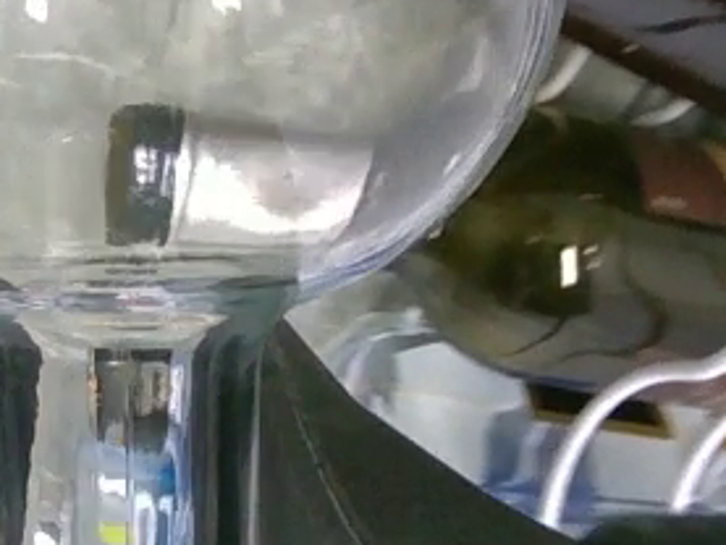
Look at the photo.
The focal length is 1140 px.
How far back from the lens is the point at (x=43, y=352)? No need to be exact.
4 in
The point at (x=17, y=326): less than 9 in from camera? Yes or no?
Yes
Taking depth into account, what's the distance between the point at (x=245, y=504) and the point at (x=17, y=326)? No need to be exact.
1 in
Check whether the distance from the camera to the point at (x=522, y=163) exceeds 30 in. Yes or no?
No
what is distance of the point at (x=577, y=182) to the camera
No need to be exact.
12 in
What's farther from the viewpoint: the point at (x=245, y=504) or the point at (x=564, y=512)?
The point at (x=564, y=512)
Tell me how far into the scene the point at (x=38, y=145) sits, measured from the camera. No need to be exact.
3 in
